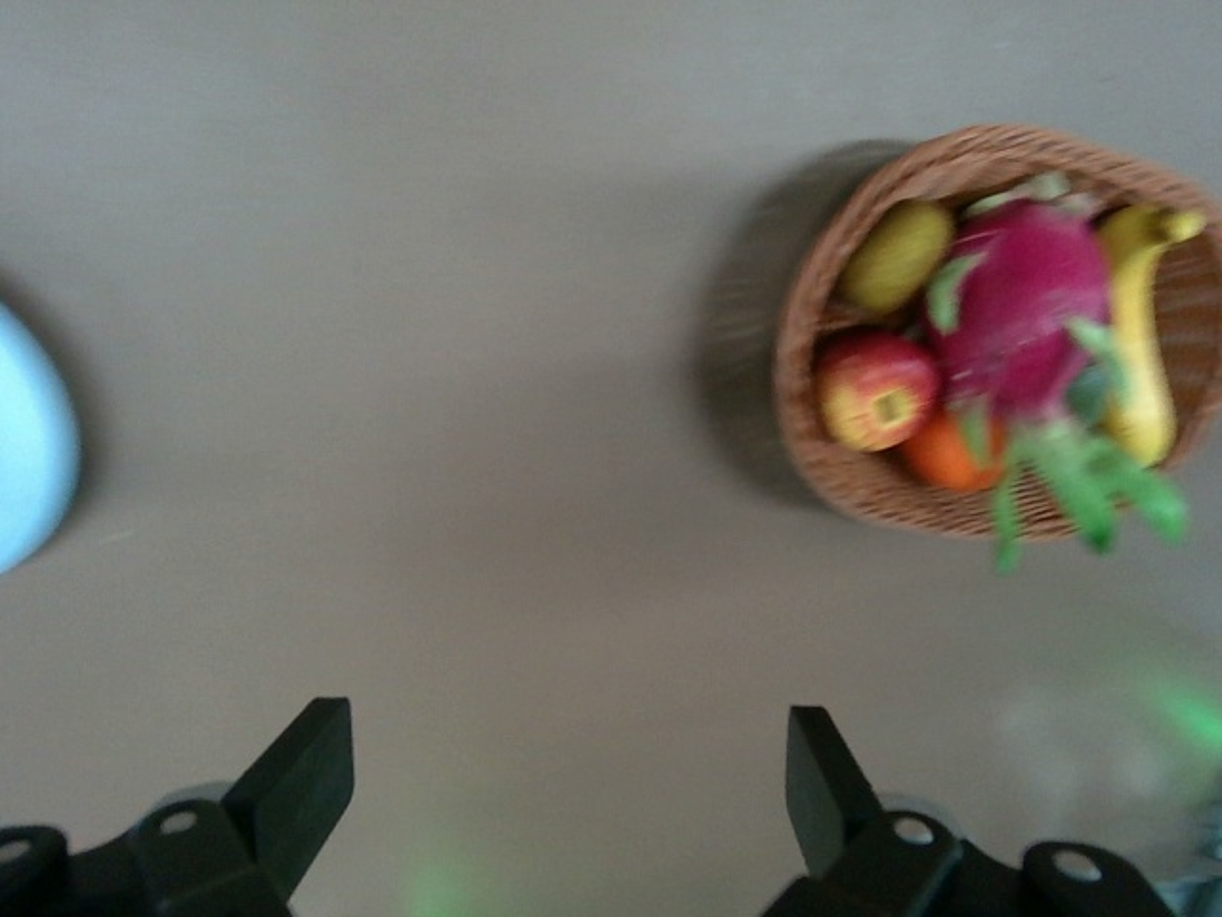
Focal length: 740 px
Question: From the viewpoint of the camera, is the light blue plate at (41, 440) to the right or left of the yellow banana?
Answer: Left

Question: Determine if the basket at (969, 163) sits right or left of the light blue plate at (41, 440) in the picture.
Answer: Right

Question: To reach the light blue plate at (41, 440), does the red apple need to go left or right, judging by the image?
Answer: Left

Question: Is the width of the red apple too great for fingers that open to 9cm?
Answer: No

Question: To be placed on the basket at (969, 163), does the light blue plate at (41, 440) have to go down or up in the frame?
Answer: Up

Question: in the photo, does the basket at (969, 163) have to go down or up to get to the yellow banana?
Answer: Down

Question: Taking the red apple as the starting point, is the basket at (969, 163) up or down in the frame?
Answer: Up

